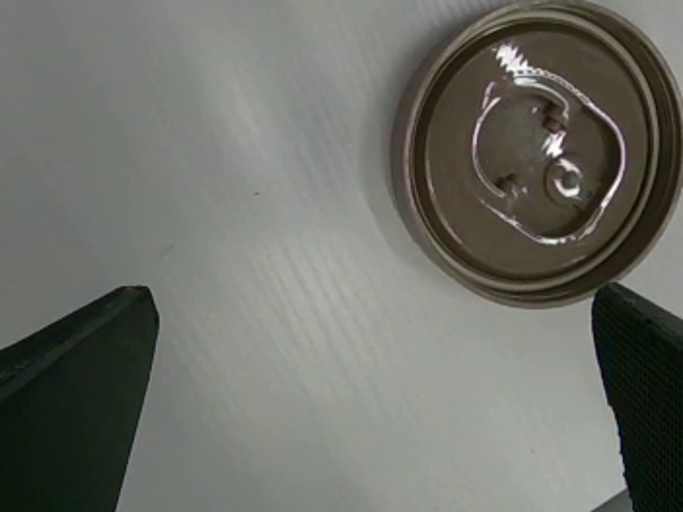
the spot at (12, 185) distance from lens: 10.1 inches
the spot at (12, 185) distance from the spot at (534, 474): 9.3 inches
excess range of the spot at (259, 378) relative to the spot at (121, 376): 6.2 inches
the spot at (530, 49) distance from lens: 11.0 inches
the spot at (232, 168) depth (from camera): 10.7 inches
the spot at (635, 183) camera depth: 11.8 inches
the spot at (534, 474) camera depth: 12.9 inches
